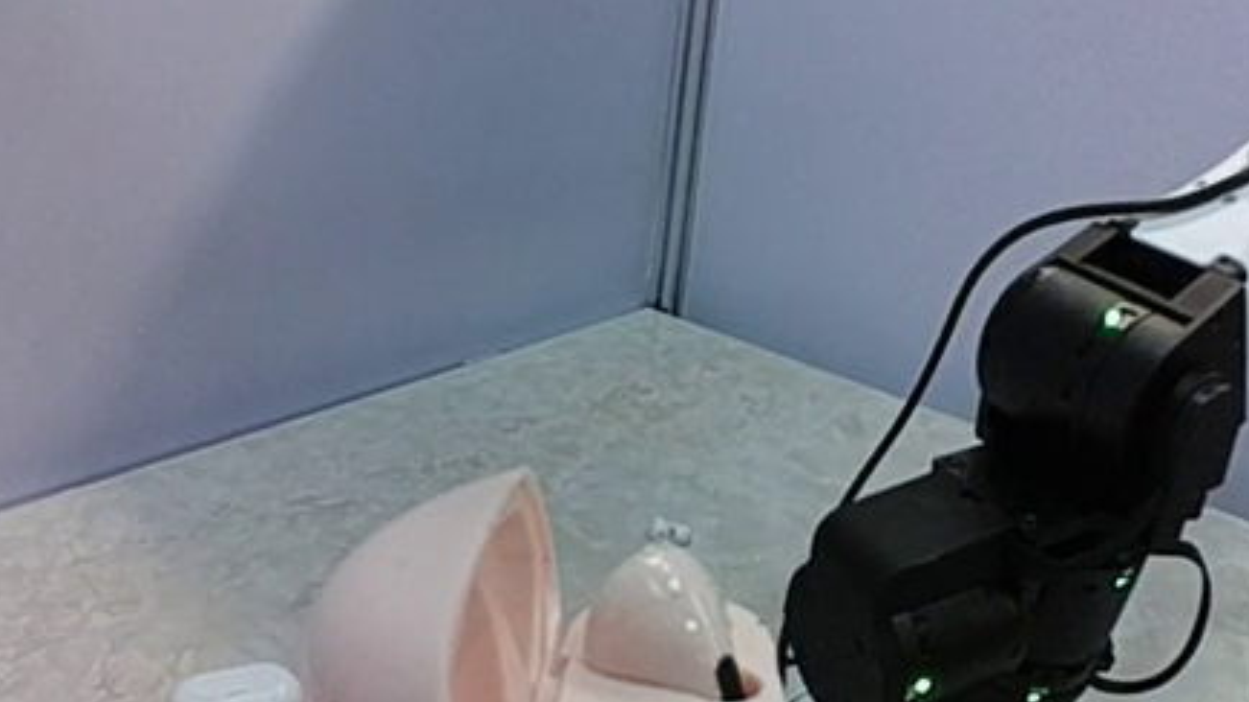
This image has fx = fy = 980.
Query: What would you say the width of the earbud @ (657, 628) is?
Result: 1.2 cm
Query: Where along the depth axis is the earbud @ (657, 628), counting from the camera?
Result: 8.2 cm
